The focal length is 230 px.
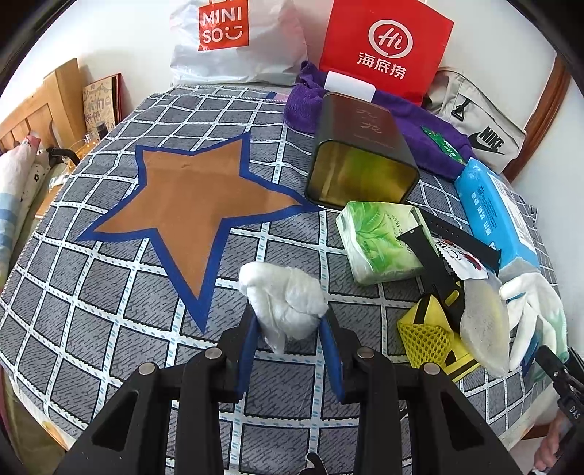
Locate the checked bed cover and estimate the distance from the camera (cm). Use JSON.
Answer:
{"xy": [108, 292], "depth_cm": 11.4}

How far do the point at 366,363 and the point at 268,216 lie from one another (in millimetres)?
124

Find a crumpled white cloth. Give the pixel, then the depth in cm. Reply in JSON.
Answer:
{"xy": [284, 298], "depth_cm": 10.8}

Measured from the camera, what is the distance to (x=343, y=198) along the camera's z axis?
174mm

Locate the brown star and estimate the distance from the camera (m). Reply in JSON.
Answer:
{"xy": [186, 197], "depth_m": 0.162}

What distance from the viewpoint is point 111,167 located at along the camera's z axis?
16.4cm

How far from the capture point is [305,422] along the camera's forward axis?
9.9 centimetres

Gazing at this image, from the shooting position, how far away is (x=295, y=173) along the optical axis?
0.192 m

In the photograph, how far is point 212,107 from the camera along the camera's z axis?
9.85 inches

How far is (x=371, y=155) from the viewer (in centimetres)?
13.4

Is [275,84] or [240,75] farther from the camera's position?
[275,84]

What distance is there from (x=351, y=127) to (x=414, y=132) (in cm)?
27.1

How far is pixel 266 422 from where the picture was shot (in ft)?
0.318

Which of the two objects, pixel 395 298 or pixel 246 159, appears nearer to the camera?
pixel 395 298

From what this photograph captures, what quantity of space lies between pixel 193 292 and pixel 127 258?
6.0cm

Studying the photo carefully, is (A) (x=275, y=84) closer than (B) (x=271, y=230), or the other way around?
(B) (x=271, y=230)

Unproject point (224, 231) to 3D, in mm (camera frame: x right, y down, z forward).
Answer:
(-45, -16, 152)

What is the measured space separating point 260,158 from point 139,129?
17.5 centimetres

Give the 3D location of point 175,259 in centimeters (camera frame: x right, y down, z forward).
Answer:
(-7.5, 0.4, 13.5)

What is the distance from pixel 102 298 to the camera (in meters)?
0.110
